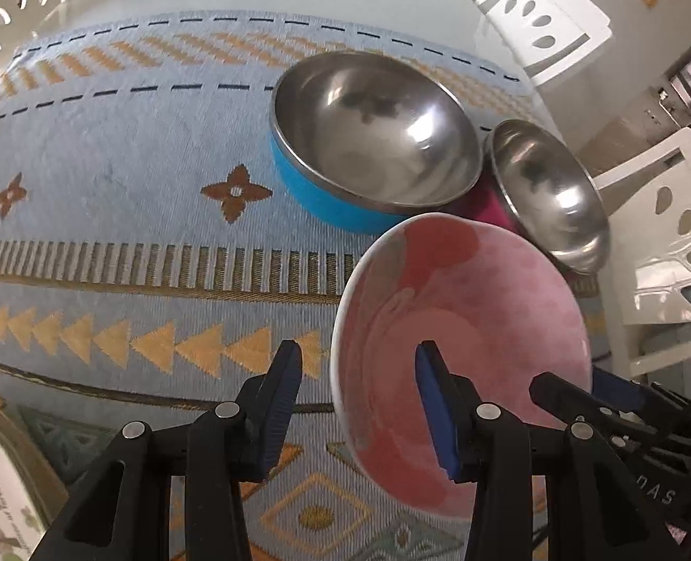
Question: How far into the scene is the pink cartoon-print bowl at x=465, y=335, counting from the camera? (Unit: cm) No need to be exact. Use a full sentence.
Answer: The range from the camera to the pink cartoon-print bowl at x=465, y=335 is 19 cm.

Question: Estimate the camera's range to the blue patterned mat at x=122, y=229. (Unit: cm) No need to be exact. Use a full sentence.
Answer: The blue patterned mat at x=122, y=229 appears at a camera distance of 16 cm.

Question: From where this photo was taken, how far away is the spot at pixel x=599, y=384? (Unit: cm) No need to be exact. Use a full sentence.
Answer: The camera is separated from the spot at pixel x=599, y=384 by 15 cm.

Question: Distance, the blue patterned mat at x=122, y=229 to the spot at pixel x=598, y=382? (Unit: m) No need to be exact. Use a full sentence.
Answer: Measured point to point, the blue patterned mat at x=122, y=229 and the spot at pixel x=598, y=382 are 0.31 m apart.

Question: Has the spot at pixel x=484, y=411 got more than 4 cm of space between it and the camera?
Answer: yes

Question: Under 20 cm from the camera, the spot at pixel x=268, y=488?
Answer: yes

